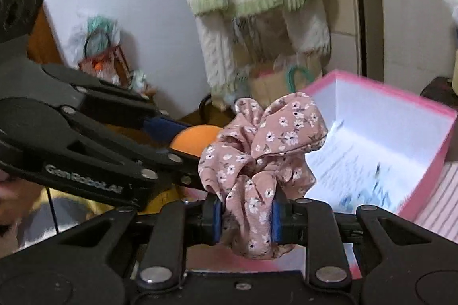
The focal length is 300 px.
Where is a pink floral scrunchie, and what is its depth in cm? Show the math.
Pixel: (263, 156)
Edges: (205, 148), (310, 188)
Size in the image = √((310 − 205)² + (188 − 148)²) = 112 px
Real size ≈ 5.4 cm
Depth = focal length × real size ÷ size in the image = 300 × 5.4 ÷ 112 = 14.5 cm
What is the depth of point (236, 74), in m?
1.144
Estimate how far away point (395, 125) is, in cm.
38.8
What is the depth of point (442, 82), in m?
0.779
